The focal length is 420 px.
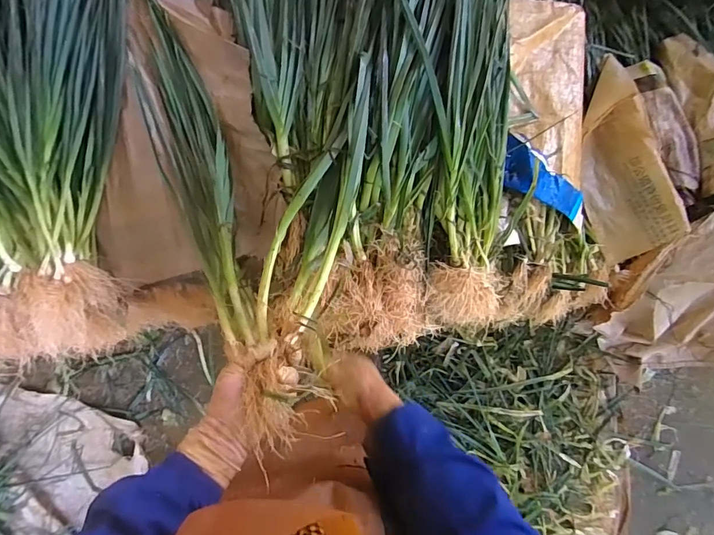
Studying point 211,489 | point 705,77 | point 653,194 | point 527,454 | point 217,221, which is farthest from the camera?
point 527,454

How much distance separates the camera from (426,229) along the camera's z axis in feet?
2.408

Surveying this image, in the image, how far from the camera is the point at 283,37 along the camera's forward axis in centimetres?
72.6

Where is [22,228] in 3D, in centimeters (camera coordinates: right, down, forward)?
(-58.5, -6.9, 80.2)

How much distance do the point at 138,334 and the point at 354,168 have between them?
1.063 m

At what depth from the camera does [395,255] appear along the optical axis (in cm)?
68.6

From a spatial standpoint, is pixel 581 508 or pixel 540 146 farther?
pixel 581 508

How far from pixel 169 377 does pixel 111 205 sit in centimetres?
75.2

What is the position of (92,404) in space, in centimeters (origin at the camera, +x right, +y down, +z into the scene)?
(-81.1, 42.5, 138.4)

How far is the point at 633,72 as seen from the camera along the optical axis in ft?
3.253

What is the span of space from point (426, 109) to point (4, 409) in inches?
58.78

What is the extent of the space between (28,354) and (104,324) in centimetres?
17.9

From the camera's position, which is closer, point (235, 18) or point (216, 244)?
point (216, 244)

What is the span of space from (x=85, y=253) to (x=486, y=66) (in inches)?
31.17

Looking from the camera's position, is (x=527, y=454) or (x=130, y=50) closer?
(x=130, y=50)

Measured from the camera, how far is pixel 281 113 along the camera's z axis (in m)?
0.699

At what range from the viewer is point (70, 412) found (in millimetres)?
1364

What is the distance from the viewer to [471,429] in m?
1.271

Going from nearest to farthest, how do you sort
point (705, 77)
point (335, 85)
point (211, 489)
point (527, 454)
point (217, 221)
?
1. point (211, 489)
2. point (217, 221)
3. point (335, 85)
4. point (705, 77)
5. point (527, 454)

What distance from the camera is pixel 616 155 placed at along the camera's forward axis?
0.892m

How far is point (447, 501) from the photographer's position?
1.375 ft

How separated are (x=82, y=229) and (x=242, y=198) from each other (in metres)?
0.309

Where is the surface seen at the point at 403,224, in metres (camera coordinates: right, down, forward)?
(0.083, -0.074, 0.708)
